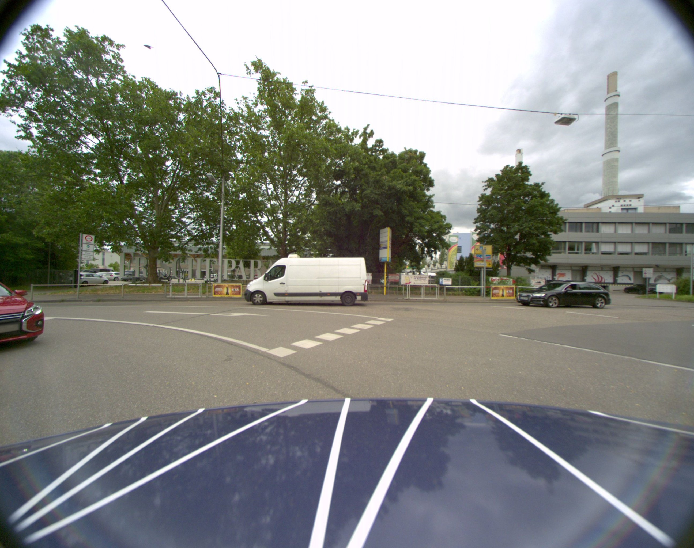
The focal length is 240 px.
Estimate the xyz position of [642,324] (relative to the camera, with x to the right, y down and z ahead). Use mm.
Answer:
(10863, 1745, 8994)

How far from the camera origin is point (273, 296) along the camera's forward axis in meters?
11.6

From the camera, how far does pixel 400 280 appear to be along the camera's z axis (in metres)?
19.4

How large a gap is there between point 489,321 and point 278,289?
8976 millimetres

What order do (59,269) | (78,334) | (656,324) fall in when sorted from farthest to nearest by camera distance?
(59,269), (656,324), (78,334)

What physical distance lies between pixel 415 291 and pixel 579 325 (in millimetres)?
11372

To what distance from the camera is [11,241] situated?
69.0 feet

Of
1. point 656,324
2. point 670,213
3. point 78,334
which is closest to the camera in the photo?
point 78,334

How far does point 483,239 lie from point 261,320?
2114cm

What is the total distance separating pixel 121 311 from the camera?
1054cm

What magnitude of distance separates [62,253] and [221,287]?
26780 mm

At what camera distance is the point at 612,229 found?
38.9 metres

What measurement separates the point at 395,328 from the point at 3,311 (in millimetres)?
8708

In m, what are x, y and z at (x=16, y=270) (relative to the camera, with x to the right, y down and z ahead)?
(-35.01, -0.60, 25.69)

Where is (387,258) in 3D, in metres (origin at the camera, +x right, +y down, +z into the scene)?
(2.92, -1.32, 18.15)

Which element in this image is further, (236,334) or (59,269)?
(59,269)

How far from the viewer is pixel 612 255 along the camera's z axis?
38569mm

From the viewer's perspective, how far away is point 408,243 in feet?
70.3

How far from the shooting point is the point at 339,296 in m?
11.7

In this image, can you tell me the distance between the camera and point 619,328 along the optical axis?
26.2ft

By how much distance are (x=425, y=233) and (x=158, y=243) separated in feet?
76.2

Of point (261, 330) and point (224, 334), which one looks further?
point (261, 330)

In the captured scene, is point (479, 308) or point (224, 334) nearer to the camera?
point (224, 334)
